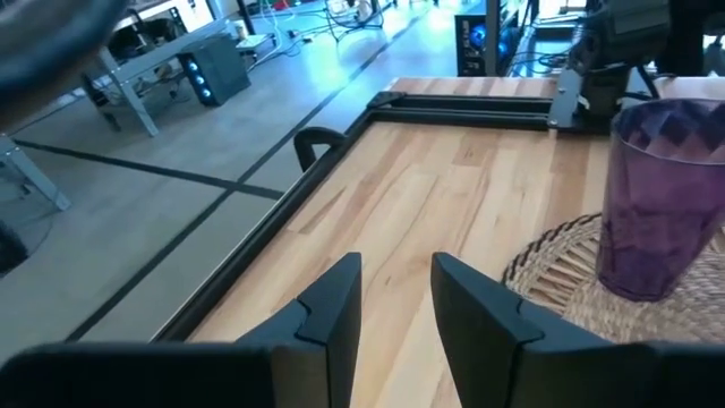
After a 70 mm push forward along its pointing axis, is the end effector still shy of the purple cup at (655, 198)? Yep
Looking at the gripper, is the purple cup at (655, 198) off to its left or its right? Right
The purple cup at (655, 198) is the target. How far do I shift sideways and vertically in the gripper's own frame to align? 198 mm right, then 28 mm down
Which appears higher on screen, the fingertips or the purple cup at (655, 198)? The purple cup at (655, 198)
